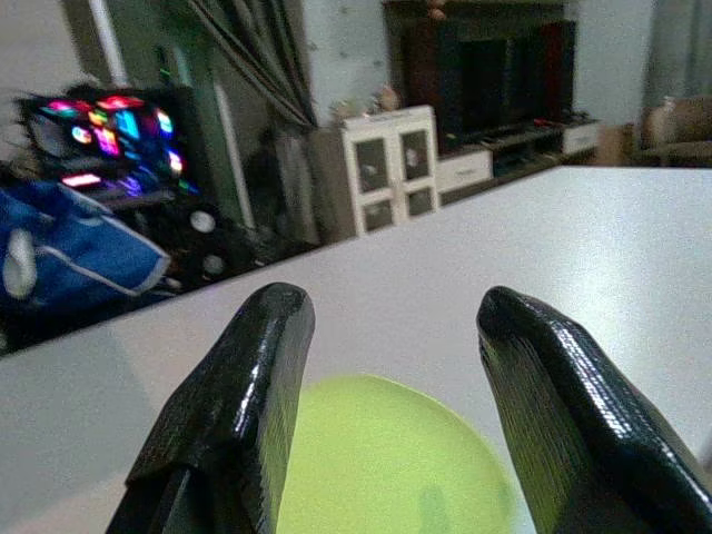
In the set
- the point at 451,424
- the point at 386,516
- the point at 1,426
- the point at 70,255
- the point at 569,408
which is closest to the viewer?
the point at 569,408

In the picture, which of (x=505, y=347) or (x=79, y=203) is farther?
(x=79, y=203)

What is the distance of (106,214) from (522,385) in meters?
0.924

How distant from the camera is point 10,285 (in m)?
0.680

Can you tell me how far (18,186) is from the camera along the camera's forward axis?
2.453 ft

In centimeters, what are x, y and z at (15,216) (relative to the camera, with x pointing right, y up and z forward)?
(-55.6, 7.9, 72.3)

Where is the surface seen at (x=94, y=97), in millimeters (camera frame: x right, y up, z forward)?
(-652, 410, 1097)

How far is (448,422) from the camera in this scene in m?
0.356

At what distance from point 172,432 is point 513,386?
5.9 cm

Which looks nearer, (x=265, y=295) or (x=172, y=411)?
(x=172, y=411)

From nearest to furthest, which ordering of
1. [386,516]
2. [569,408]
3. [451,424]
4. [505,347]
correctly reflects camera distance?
[569,408] < [505,347] < [386,516] < [451,424]

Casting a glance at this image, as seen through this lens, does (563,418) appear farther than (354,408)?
No

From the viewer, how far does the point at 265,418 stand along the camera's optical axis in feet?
0.212

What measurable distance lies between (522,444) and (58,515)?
38.6 centimetres

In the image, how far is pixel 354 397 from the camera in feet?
1.301

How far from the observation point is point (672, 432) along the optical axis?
0.061 m

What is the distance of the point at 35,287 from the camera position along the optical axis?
713 mm

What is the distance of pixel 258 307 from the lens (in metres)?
0.084

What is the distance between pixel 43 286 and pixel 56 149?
54.4 cm

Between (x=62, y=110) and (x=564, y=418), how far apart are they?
52.00 inches

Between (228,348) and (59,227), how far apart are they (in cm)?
85.3

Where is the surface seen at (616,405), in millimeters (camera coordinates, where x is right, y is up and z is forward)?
(35, -19, 62)

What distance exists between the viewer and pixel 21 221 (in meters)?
0.728
